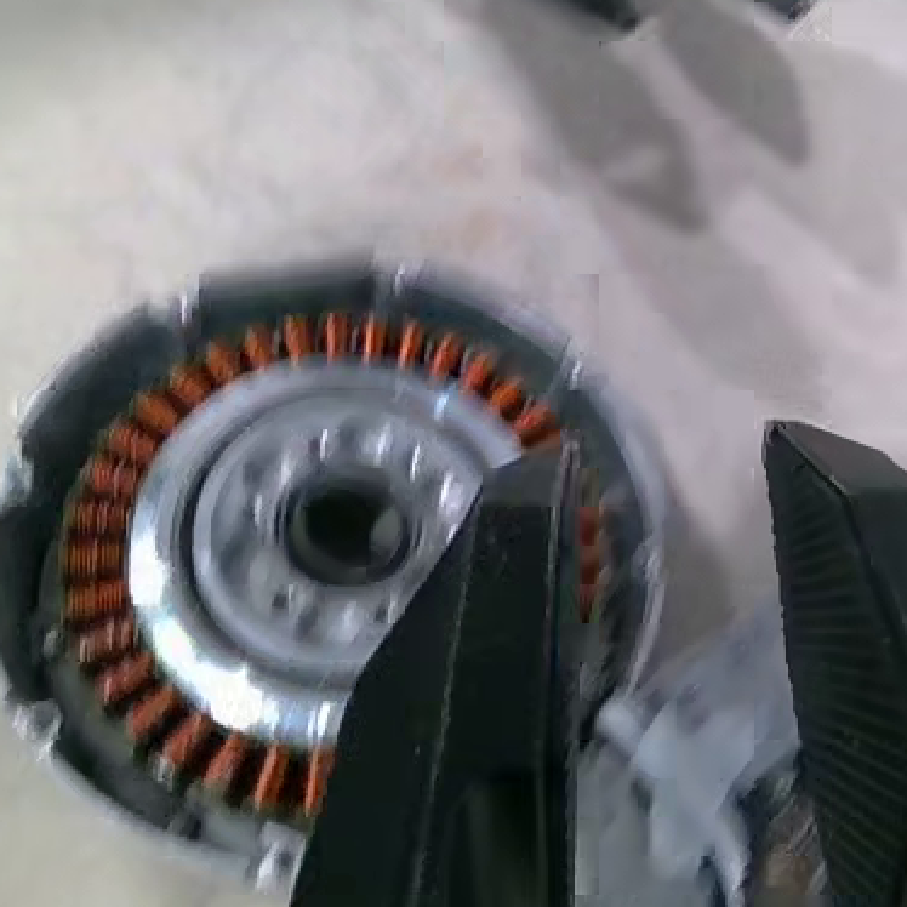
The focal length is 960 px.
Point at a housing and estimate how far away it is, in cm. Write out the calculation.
Position in the image: (318, 549)
Endpoints: (10, 709), (601, 380)
Span in the image = √((601 - 10)² + (709 - 380)²) = 676 px
Real span ≈ 9.5 cm
Distance from the camera = focal length × real span / span in the image = 960 × 9.5 / 676 = 13.5 cm
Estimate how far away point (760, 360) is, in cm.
19.7
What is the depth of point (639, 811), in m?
0.12
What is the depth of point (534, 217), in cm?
20.5
